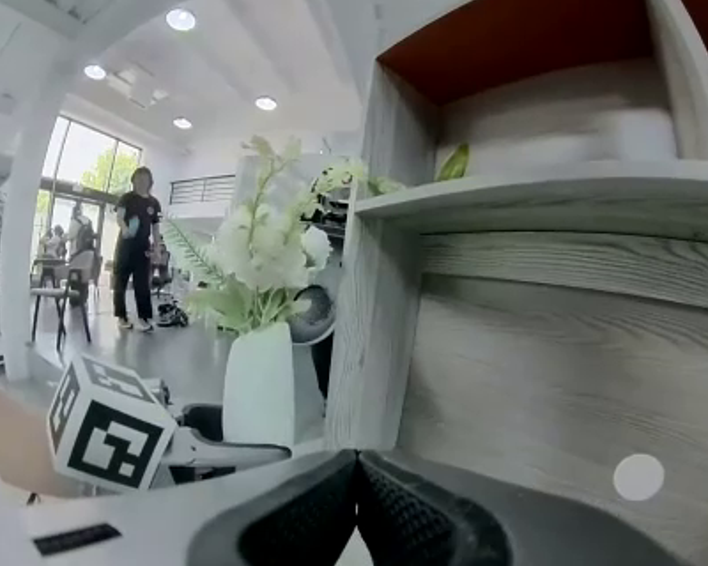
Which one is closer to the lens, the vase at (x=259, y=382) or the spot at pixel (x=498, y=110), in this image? the vase at (x=259, y=382)
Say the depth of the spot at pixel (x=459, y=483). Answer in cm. 5.3 cm
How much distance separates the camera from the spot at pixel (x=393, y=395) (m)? 0.359 m
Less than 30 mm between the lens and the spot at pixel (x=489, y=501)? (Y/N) N
